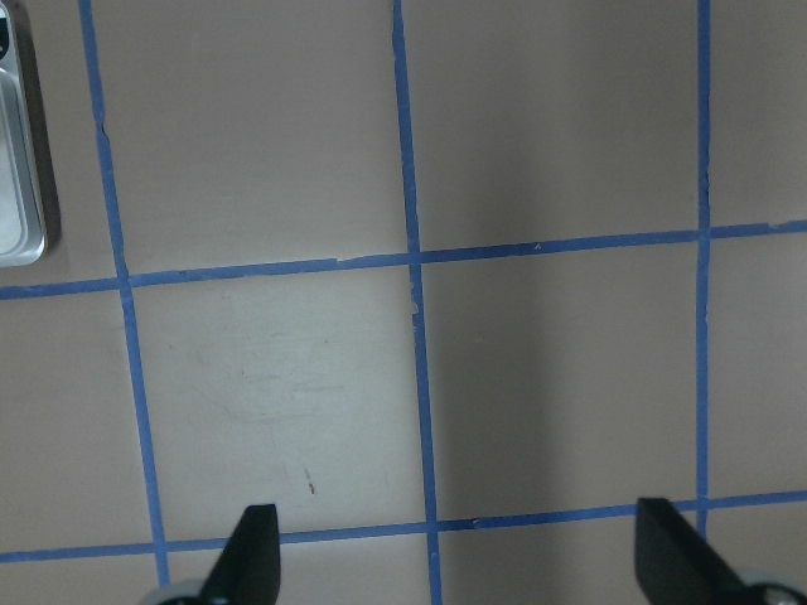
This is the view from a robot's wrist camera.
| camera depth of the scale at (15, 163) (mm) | 436 |
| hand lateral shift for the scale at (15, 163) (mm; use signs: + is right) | -307 |
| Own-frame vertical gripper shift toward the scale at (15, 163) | up |
